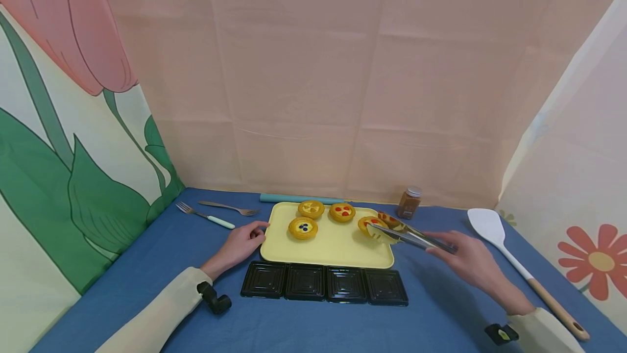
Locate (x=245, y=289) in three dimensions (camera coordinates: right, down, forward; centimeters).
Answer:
(-14.0, 24.5, 45.3)

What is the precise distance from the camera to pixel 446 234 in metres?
0.480

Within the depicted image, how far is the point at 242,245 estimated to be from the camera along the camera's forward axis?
19.06 inches

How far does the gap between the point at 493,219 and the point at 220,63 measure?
0.855 meters

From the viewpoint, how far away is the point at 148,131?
1.889 ft

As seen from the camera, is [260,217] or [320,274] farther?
[260,217]

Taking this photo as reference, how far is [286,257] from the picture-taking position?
1.724 feet

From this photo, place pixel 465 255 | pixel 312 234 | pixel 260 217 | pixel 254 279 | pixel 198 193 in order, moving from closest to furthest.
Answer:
pixel 465 255 → pixel 254 279 → pixel 312 234 → pixel 260 217 → pixel 198 193

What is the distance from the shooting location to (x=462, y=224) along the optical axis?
0.718m

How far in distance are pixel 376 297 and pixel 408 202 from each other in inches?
12.08

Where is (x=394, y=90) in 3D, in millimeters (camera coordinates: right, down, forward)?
(180, -223, 544)

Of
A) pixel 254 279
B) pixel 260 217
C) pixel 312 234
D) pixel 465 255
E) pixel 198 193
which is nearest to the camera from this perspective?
pixel 465 255

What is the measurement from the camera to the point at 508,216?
725 millimetres

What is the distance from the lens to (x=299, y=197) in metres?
0.740

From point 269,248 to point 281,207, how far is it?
0.497 feet

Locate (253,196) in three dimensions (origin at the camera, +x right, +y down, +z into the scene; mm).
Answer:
(-200, 70, 728)

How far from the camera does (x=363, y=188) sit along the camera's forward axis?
0.738 metres

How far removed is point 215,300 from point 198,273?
0.060 meters

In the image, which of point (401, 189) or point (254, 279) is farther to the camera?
point (401, 189)

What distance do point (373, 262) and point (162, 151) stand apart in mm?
613

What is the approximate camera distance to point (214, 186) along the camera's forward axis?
730 millimetres

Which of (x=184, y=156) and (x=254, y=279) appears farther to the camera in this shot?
(x=184, y=156)

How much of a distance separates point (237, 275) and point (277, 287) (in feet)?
0.288
